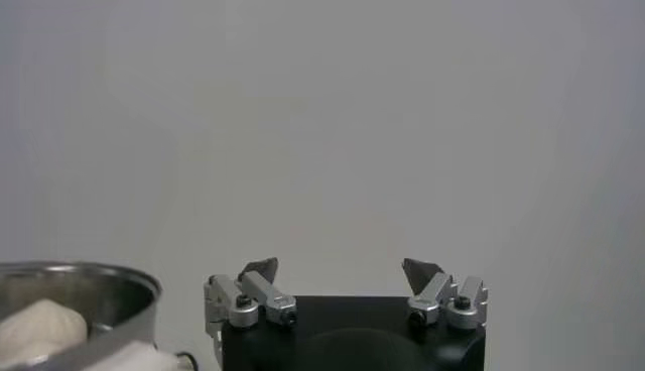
Prompt: Which one is farther, camera-wise: the point at x=307, y=262 or the point at x=123, y=132? Answer in a sentence.
Response: Between the point at x=307, y=262 and the point at x=123, y=132, the one lying at greater depth is the point at x=123, y=132.

Prompt: Between the point at x=286, y=171 and the point at x=79, y=159, which is nearer the lens? Answer in a sentence.
Response: Of the point at x=79, y=159 and the point at x=286, y=171, the one in front from the camera's view is the point at x=286, y=171.

Prompt: Determine whether the point at x=164, y=340 is located at a distance greater than 500 millimetres from the camera. Yes or no?
Response: Yes

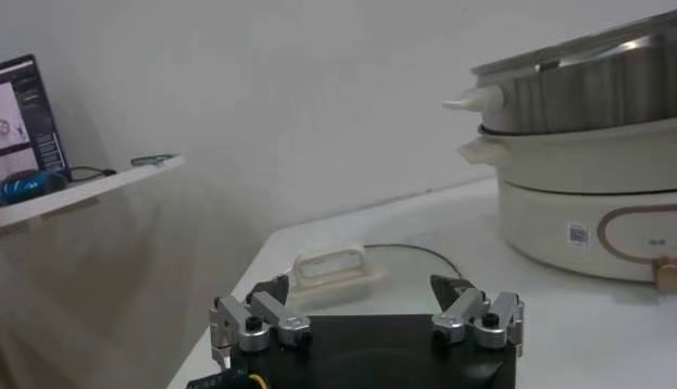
Prompt: Which one is farther, camera-wise: the point at x=273, y=227 or the point at x=578, y=286? Answer in a sentence.
Response: Between the point at x=273, y=227 and the point at x=578, y=286, the one lying at greater depth is the point at x=273, y=227.

Prompt: Between the point at x=37, y=242 and the point at x=464, y=104, which is nearer the lens? Answer in a sentence.
Response: Of the point at x=464, y=104 and the point at x=37, y=242, the one in front from the camera's view is the point at x=464, y=104.

Prompt: Determine whether the point at x=159, y=213 is located at a distance greater than 600 millimetres from the camera. Yes or no?
Response: Yes

